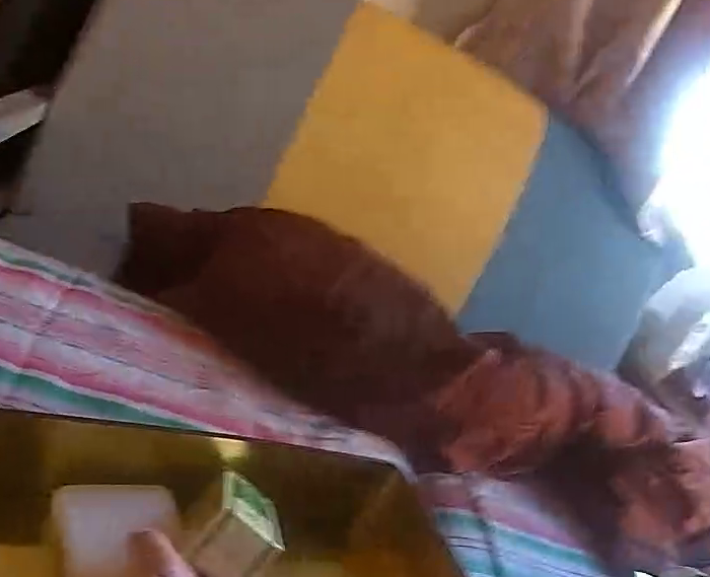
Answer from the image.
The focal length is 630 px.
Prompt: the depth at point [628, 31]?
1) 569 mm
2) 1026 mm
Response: 2

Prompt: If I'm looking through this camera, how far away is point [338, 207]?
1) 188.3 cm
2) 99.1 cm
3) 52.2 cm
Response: 2

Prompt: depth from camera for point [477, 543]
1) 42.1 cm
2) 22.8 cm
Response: 1

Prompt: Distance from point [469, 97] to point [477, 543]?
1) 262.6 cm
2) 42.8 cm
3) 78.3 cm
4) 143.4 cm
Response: 3

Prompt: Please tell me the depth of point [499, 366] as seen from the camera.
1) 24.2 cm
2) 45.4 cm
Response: 2

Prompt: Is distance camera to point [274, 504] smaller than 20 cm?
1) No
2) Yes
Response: 1

